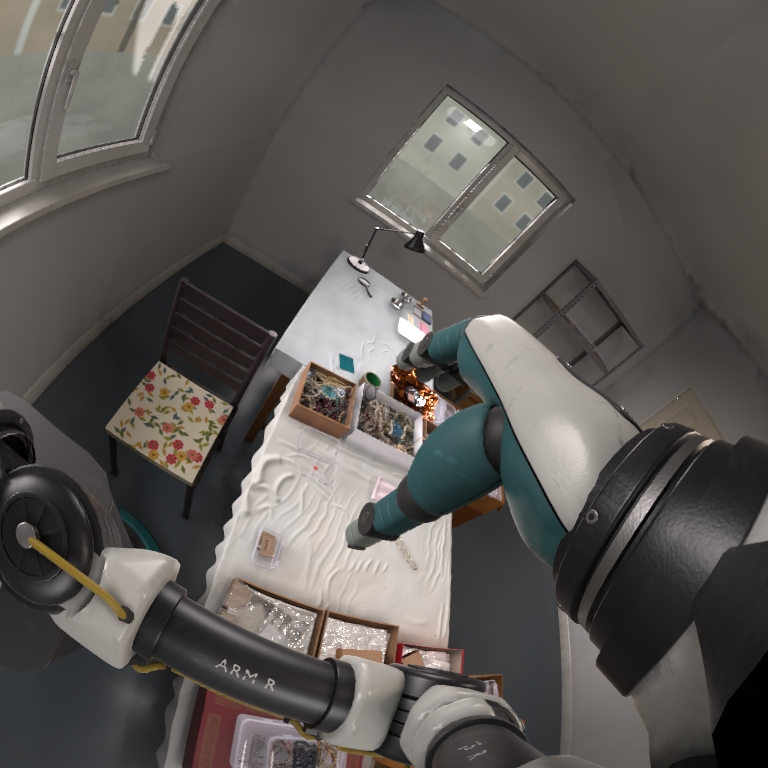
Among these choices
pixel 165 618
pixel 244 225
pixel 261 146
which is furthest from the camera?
pixel 244 225

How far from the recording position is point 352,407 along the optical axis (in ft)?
3.655

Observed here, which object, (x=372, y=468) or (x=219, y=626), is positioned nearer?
(x=219, y=626)

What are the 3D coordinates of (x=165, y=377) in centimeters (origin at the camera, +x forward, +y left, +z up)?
(110.4, 87.1, 2.6)

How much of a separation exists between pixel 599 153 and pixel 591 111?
0.433 meters

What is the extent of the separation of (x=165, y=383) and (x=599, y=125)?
120.32 inches

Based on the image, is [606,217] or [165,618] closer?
[165,618]

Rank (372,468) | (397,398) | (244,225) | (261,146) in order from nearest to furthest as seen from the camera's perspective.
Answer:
(372,468) < (397,398) < (261,146) < (244,225)

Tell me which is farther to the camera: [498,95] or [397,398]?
[498,95]

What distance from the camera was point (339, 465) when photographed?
102.3cm

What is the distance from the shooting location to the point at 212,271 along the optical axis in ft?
7.467

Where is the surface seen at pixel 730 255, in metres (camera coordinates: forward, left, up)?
(1.133, -2.246, 0.833)

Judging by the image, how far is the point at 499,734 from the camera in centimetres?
7.7

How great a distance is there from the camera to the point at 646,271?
223.6cm

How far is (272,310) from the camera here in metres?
2.444

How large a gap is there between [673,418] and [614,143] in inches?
96.50

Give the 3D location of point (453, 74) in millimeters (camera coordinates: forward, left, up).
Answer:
(1543, -492, 2193)

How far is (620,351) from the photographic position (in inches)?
111.57

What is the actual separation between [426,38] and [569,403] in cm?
277.0

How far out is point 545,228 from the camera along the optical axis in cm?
226.2

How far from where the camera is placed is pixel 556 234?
88.05 inches

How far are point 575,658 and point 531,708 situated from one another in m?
0.661

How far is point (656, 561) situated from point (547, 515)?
1.20 inches
